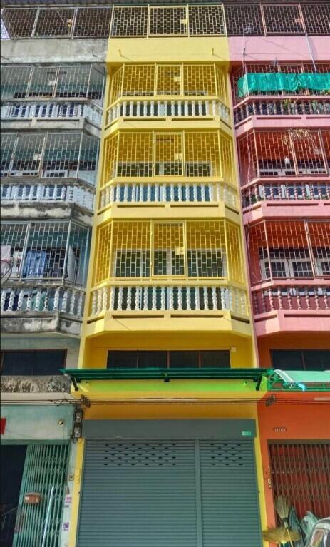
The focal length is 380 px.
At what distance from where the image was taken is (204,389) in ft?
29.7

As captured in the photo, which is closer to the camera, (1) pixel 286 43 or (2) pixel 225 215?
(2) pixel 225 215

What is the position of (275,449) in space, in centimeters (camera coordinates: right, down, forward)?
(279, 445, 970)

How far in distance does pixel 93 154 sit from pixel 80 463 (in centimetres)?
944

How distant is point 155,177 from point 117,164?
1449mm

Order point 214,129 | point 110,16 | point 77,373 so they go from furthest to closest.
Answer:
point 110,16 > point 214,129 > point 77,373

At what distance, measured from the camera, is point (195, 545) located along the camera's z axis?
8.53 meters

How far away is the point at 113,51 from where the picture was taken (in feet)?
47.2

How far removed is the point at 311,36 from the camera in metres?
14.7

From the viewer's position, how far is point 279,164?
1346 centimetres

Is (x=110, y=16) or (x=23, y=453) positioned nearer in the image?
(x=23, y=453)

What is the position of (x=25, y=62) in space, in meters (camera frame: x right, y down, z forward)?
(-5.09, -7.68, 13.96)

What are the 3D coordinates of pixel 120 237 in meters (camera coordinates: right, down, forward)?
(-1.32, -1.06, 11.45)

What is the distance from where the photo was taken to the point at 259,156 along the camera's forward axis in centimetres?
1340

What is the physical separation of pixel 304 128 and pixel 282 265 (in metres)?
4.68

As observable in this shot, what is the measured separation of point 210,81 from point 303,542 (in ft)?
46.6

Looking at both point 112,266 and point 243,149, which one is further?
point 243,149

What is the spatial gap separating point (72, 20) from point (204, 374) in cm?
1462

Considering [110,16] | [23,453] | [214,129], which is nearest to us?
[23,453]

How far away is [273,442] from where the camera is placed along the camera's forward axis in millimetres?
9664

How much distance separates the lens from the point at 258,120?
12859 mm

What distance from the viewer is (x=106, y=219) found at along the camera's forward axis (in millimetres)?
11391

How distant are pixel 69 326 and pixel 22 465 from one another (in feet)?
13.2
